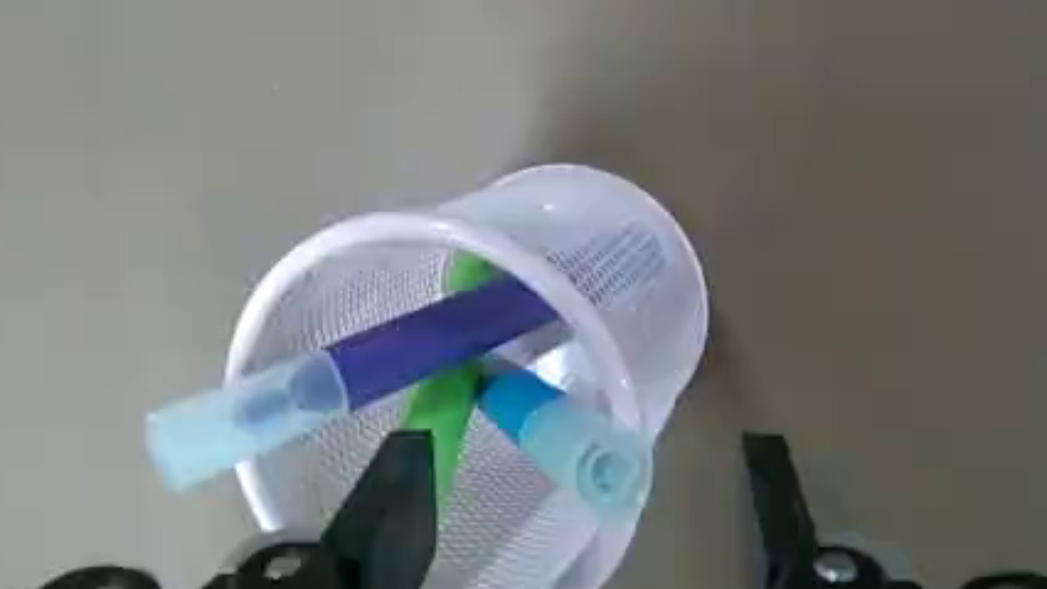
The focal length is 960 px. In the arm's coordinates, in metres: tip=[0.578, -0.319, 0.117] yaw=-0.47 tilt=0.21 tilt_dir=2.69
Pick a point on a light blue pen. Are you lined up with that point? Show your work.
Light blue pen: at (562, 439)
Where the gripper would land: (624, 420)
Gap right in the picture ≈ -0.012 m
Gap up in the picture ≈ -0.004 m
Picture right, in the arm's axes = (cos(yaw), sin(yaw)) = (cos(-0.47), sin(-0.47)) = (0.892, -0.453)
Picture up, in the arm's axes = (-sin(yaw), cos(yaw)) = (0.453, 0.892)
Move = gap right × picture right + gap up × picture up = -0.012 × (0.892, -0.453) + (-0.004) × (0.453, 0.892) = (-0.013, 0.002) m
Goal = tip + move = (0.578, -0.319) + (-0.013, 0.002) = (0.565, -0.317) m
Distance to move = √((-0.013)² + 0.002²) = 0.013 m
Lined up (within 0.02 m)? 0.013 < 0.02, so yes
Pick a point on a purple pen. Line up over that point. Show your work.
Purple pen: at (380, 361)
Where the gripper would land: (624, 420)
Gap right in the picture ≈ -0.057 m
Gap up in the picture ≈ 0.004 m
Picture right, in the arm's axes = (cos(yaw), sin(yaw)) = (cos(-0.47), sin(-0.47)) = (0.892, -0.453)
Picture up, in the arm's axes = (-sin(yaw), cos(yaw)) = (0.453, 0.892)
Move = gap right × picture right + gap up × picture up = -0.057 × (0.892, -0.453) + 0.004 × (0.453, 0.892) = (-0.049, 0.029) m
Goal = tip + move = (0.578, -0.319) + (-0.049, 0.029) = (0.529, -0.290) m
Distance to move = √((-0.049)² + 0.029²) = 0.057 m
Lined up before the move (within 0.02 m)? 0.057 ≥ 0.02, so no
